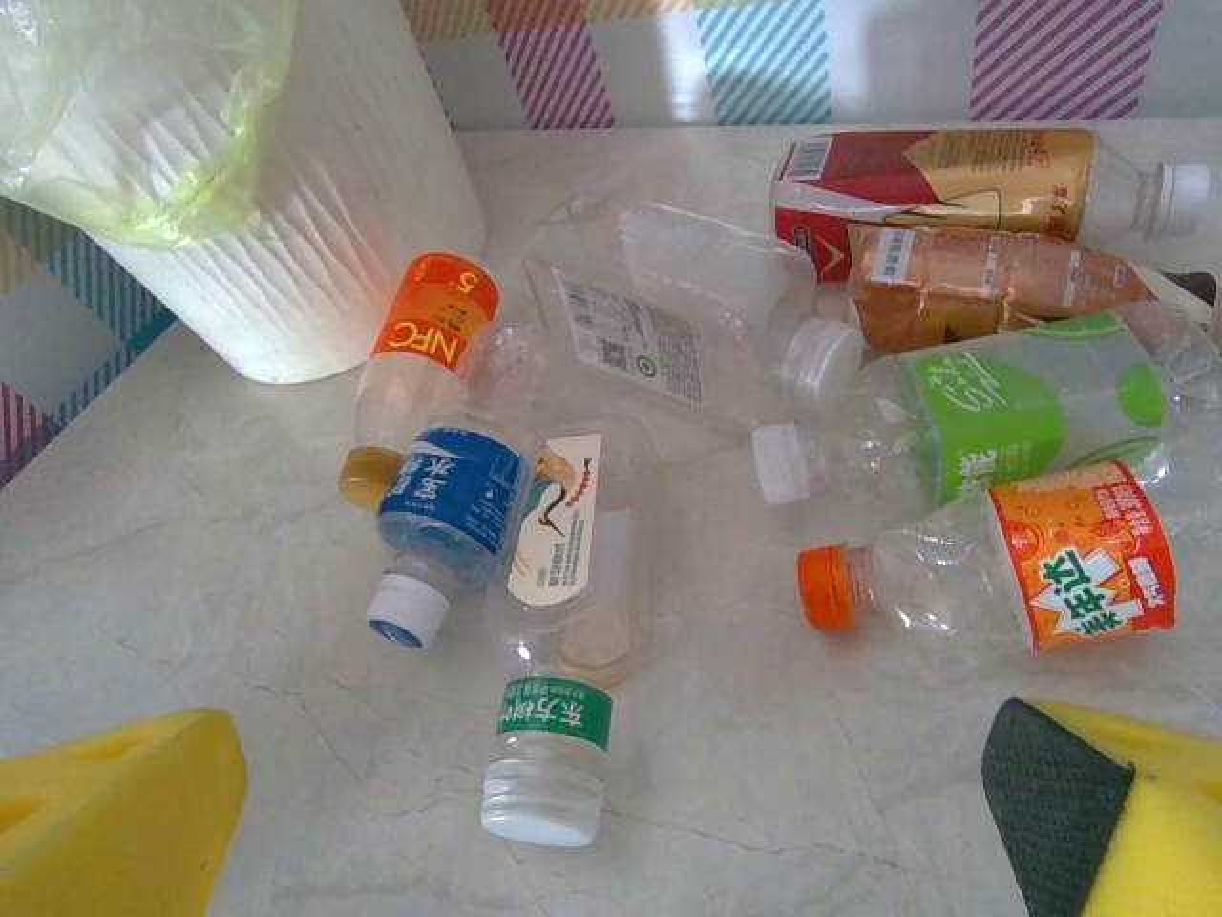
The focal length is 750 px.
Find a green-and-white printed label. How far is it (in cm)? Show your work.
Location: (541, 705)
Edges: (503, 701), (609, 717)
Size in pixels = √((609 - 503)² + (717 - 701)²) = 107 px
Physical size ≈ 3.7 cm
Distance from the camera = focal length × physical size / size in pixels = 750 × 3.7 / 107 = 25.9 cm
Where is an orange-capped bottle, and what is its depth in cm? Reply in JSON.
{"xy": [447, 297], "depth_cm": 41.7}
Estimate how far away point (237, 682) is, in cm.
36.6
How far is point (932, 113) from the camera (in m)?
0.48
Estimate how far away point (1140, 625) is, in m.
0.23
